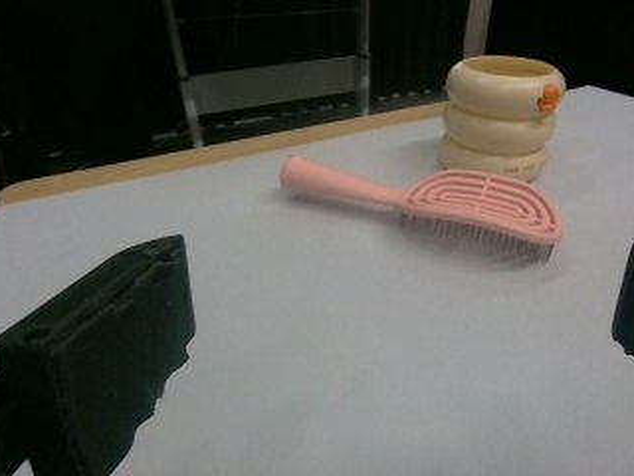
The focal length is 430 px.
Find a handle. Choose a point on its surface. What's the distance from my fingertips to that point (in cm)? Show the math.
Where the fingertips would meet: at (399, 267), depth ~ 11.4 cm
Handle: at (308, 177), depth ~ 35.8 cm
Forward = object depth - fingertip depth = 35.8 - 11.4 = 24.4 cm
Right of the fingertips ~ -5.5 cm
Down from the fingertips ~ -5.8 cm
Total distance = sqrt(forward**2 + right**2 + down**2) = sqrt(24.4**2 + (-5.5)**2 + (-5.8)**2) = 25.7 cm
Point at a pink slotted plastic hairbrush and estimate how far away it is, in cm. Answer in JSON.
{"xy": [486, 211], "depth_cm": 30.3}
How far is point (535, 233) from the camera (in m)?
0.284
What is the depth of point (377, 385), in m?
0.223
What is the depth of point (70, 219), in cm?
35.2
